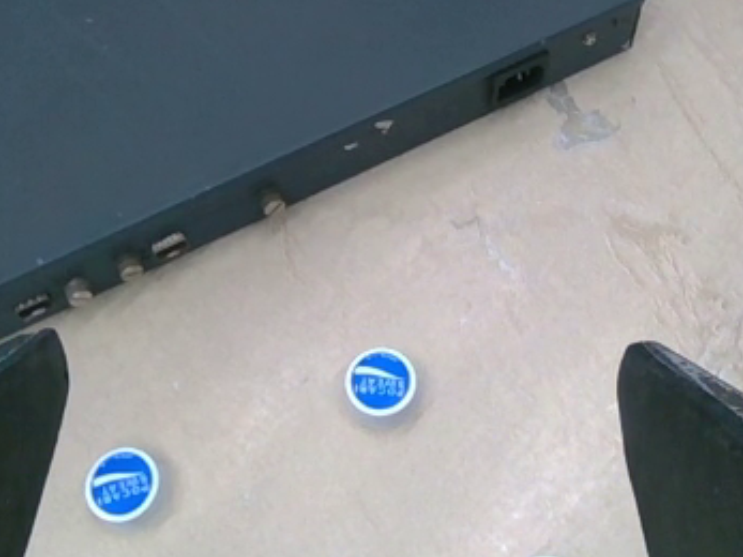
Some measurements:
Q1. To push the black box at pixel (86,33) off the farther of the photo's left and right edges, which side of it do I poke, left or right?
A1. left

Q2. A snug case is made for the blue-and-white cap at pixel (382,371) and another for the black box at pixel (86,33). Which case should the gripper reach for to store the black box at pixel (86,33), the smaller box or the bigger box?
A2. the bigger box

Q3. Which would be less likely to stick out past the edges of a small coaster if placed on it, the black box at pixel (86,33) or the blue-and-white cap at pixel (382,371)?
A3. the blue-and-white cap

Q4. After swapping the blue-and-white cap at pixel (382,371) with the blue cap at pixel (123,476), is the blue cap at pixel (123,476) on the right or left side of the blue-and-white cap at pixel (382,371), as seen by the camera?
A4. right

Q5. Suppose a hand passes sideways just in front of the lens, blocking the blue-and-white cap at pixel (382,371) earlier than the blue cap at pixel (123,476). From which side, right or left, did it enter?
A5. right

